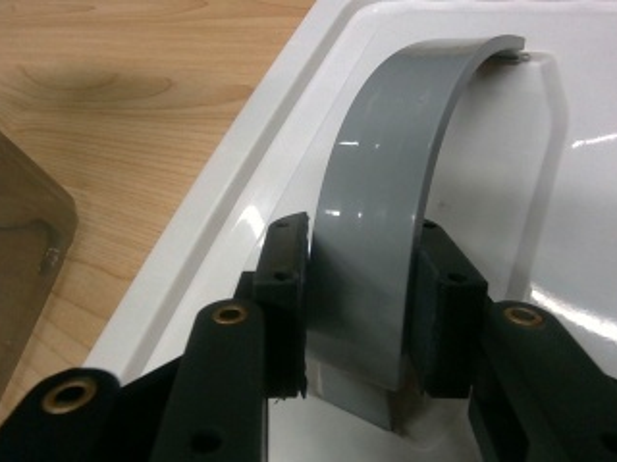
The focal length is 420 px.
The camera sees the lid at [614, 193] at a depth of 11.8cm.
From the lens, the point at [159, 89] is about 20.9cm away.
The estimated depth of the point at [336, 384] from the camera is 9.3cm.
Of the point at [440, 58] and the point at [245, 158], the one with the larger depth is the point at [245, 158].
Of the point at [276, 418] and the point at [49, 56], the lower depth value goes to the point at [276, 418].
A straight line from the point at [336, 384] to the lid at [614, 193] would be 9.5cm long.
